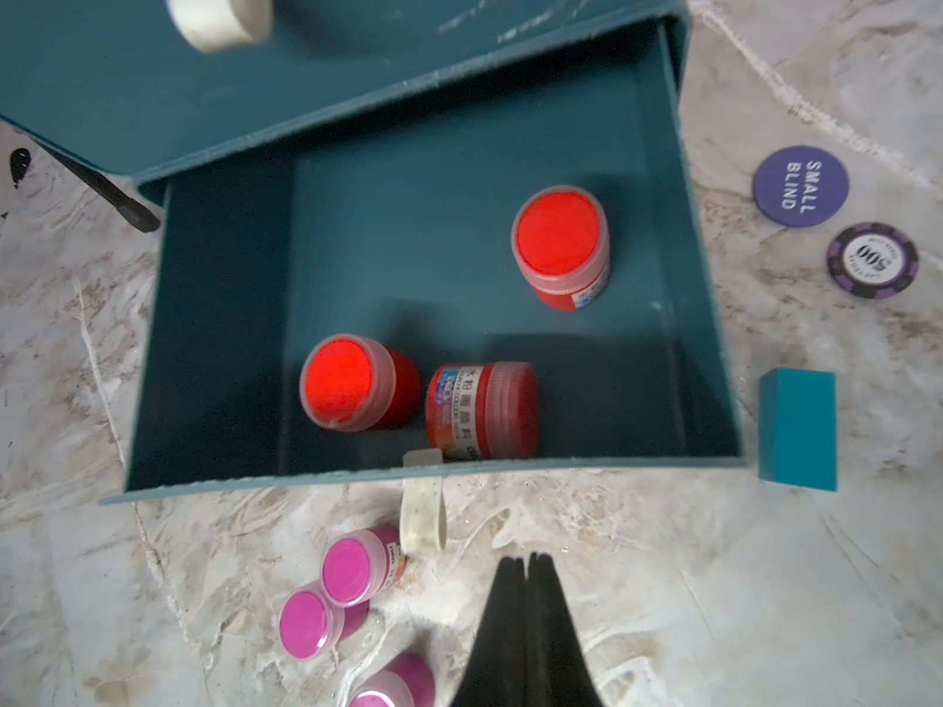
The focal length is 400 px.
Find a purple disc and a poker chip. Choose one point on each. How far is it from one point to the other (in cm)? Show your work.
Purple disc: at (799, 187), depth ≈ 22.8 cm
Poker chip: at (873, 260), depth ≈ 21.1 cm
Difference across the image ≈ 5.1 cm
Depth difference = 22.8 − 21.1 = 1.7 cm
Straight-line distance = √(difference across the image² + depth difference²) = √(5.1² + 1.7²) = 5.4 cm
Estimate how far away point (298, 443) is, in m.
0.182
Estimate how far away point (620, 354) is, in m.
0.155
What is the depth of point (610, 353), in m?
0.156
